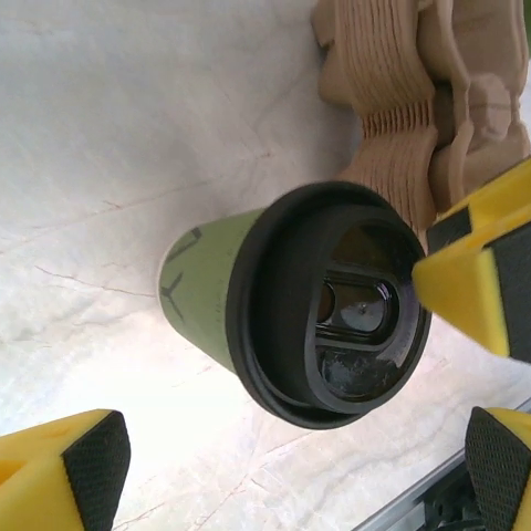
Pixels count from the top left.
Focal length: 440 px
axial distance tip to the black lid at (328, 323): 5 centimetres.
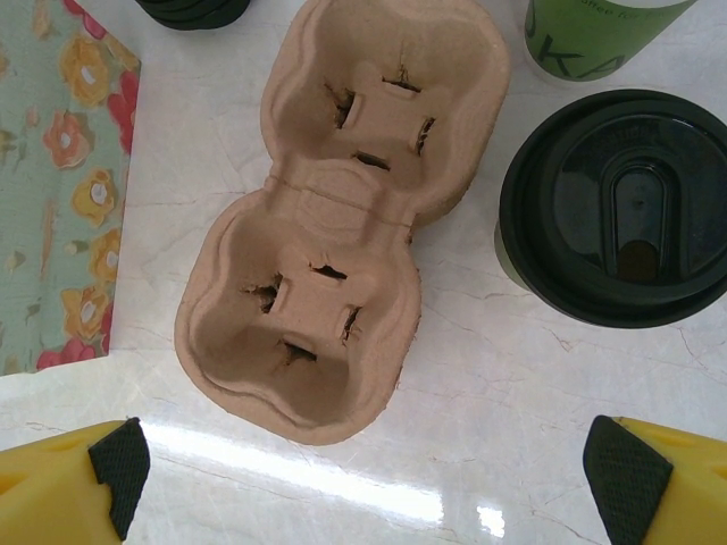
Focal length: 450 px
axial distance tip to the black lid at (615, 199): 8 centimetres.
